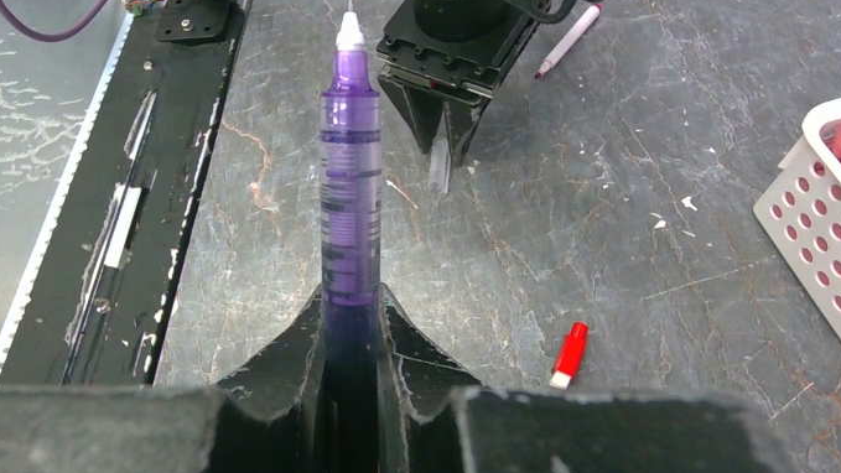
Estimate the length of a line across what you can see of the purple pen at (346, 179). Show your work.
Real span ≈ 1.0 cm
Endpoints: (321, 179), (382, 179)
Span in the image = 382 - 321 = 61 px
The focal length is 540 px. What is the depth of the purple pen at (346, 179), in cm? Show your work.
Distance = focal length · real span / span in the image = 540 · 1.0 / 61 = 8.9 cm
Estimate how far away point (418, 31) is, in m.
0.319
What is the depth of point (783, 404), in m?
0.289
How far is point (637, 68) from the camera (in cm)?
40.3
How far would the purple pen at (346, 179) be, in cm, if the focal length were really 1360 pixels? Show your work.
Distance = focal length · real span / span in the image = 1360 · 1.0 / 61 = 22.3 cm
